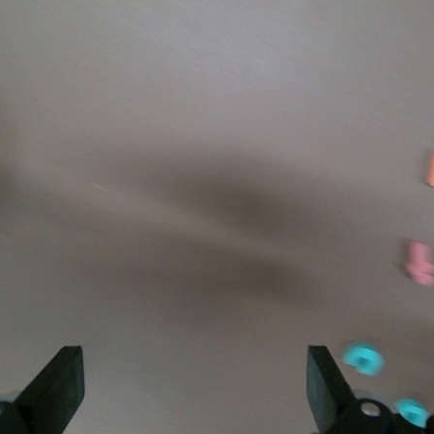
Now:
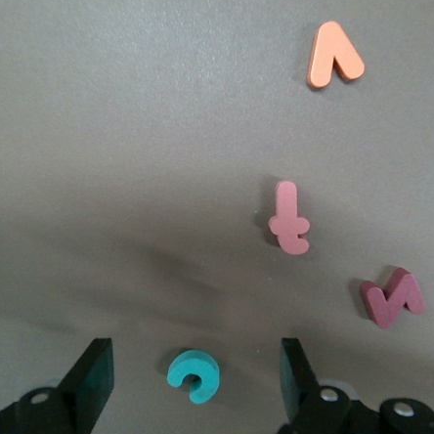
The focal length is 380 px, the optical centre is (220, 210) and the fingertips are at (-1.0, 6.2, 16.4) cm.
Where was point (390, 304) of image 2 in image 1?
out of view
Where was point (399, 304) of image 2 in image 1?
out of view
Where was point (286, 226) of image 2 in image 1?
[419, 268]
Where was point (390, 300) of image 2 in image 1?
out of view
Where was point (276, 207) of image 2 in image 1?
[410, 257]
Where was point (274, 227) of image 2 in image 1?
[409, 269]
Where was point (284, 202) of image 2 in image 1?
[417, 255]
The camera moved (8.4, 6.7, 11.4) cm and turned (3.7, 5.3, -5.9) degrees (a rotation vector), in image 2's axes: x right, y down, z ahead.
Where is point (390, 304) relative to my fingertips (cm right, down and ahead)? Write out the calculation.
Same point in image 1: out of view, so can't triangulate
Depth by eye ≈ 17.5 cm
Right of the camera = (x − centre x) × depth ÷ focal length = (390 − 220) × 17.5 ÷ 380 = 7.8 cm
Down from the camera = (y − centre y) × depth ÷ focal length = (304 − 210) × 17.5 ÷ 380 = 4.3 cm
Offset = (right, down, depth) − fingertips = (7.8, 4.3, 17.5) − (-1.0, 6.2, 16.4) = (8.8, -1.9, 1.1) cm
Would closing now pinch that exact spot? no
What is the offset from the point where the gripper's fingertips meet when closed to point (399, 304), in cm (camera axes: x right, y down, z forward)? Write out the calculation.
Same point in image 1: out of view, so can't triangulate
Depth by eye ≈ 17.5 cm
Right of the camera = (x − centre x) × depth ÷ focal length = (399 − 220) × 17.5 ÷ 380 = 8.2 cm
Down from the camera = (y − centre y) × depth ÷ focal length = (304 − 210) × 17.5 ÷ 380 = 4.3 cm
Offset = (right, down, depth) − fingertips = (8.2, 4.3, 17.5) − (-1.0, 6.2, 16.4) = (9.2, -1.9, 1.1) cm
Would closing now pinch that exact spot? no
